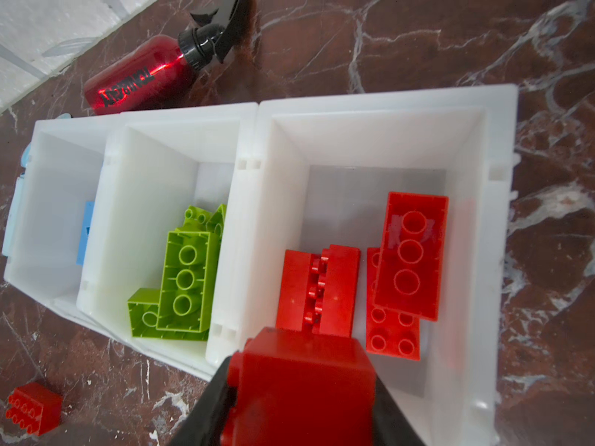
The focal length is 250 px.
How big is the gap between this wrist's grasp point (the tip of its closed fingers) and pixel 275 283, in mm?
74

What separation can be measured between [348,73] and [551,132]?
144mm

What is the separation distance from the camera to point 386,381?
0.17 meters

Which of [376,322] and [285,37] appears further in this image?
[285,37]

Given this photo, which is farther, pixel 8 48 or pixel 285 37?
pixel 8 48

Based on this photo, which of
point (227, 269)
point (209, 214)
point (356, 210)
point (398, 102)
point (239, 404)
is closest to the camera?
point (239, 404)

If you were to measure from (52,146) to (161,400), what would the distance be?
0.25 m

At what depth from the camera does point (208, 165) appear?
0.25 metres

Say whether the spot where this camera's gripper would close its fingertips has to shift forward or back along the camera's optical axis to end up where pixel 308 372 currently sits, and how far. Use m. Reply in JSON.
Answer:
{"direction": "back", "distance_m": 0.023}

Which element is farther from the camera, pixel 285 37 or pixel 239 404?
pixel 285 37

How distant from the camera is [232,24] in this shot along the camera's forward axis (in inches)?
9.07

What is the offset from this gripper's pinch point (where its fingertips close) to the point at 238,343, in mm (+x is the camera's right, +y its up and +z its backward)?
(-28, -9, -39)

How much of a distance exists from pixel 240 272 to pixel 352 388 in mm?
83

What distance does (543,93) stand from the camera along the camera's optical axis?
16.6cm

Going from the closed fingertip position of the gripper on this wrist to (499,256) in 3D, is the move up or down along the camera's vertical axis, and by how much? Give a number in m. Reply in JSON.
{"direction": "up", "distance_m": 0.039}

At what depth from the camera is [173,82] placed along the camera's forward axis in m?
0.25

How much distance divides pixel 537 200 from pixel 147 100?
34.1 cm

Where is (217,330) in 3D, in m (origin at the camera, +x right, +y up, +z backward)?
(-0.044, -0.056, -0.137)

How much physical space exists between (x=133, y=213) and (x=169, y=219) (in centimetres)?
3.5

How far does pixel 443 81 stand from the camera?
18.7 centimetres

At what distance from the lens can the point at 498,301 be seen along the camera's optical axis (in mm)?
98

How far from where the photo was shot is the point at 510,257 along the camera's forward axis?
6.36 inches

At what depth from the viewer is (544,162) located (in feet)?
0.53

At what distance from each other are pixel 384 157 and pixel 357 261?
0.07 meters

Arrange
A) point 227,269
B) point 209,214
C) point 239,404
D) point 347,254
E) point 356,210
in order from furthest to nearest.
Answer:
point 209,214 → point 356,210 → point 347,254 → point 227,269 → point 239,404

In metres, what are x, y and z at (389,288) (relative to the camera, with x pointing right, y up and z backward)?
(0.052, -0.035, -0.143)

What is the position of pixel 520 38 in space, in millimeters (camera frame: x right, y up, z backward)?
(150, 117, -174)
